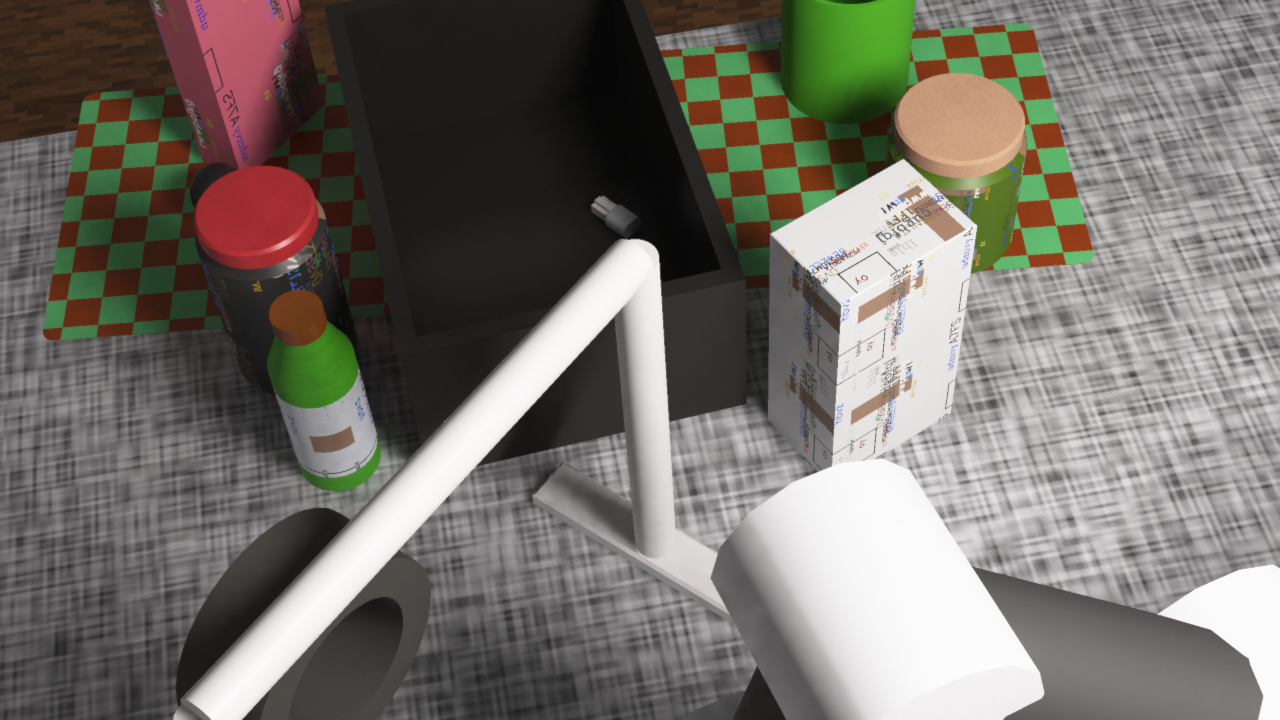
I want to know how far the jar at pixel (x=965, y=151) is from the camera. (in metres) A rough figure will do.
1.1
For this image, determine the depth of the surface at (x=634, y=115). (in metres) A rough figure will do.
1.3
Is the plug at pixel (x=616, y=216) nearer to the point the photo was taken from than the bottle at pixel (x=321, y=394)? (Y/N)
N
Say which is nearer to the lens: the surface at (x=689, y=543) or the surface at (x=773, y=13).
surface at (x=689, y=543)
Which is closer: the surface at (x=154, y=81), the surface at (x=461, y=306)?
surface at (x=461, y=306)
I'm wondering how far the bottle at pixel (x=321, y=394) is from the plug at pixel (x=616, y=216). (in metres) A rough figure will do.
0.3
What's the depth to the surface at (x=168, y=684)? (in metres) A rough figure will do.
1.1
